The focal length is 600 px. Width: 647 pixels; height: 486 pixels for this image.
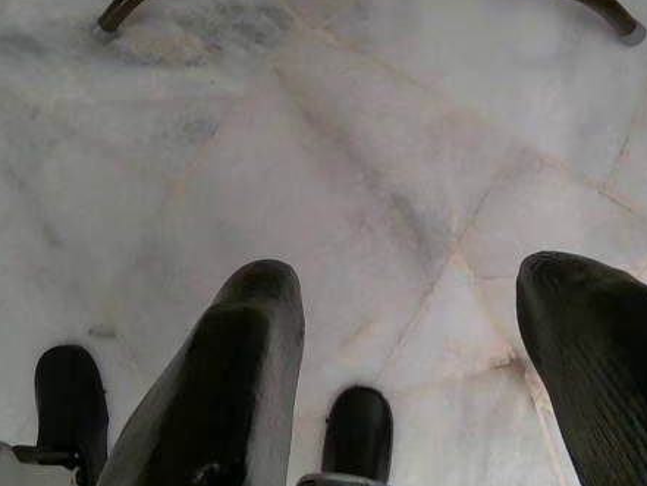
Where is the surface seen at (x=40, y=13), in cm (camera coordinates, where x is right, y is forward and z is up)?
(-35.1, 74.5, 28.4)

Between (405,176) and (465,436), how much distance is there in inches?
11.49

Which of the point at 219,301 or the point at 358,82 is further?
the point at 358,82

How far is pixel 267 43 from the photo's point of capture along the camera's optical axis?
28.01 inches

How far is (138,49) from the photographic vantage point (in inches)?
28.50

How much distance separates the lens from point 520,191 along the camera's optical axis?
66.2 cm

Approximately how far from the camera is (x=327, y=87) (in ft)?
2.29

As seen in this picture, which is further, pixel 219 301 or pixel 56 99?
pixel 56 99

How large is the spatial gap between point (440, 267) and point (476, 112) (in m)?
0.19

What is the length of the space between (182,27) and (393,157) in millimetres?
304

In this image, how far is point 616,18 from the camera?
630mm

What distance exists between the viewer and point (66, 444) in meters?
0.60

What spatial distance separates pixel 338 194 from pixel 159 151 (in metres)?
0.22

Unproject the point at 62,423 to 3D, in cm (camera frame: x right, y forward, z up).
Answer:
(-26.6, 61.7, -18.5)

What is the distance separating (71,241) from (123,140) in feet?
0.43

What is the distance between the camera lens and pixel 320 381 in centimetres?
64.8

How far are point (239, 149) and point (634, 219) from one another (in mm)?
457

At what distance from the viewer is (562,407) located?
0.09m

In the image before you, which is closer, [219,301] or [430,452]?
[219,301]

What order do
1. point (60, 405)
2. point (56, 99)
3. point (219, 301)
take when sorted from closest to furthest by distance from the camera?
point (219, 301), point (60, 405), point (56, 99)

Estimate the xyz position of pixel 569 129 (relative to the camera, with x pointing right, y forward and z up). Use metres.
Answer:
(0.285, 0.668, 0.130)

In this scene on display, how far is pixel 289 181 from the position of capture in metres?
0.69

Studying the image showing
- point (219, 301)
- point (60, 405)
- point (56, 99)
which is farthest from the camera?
point (56, 99)
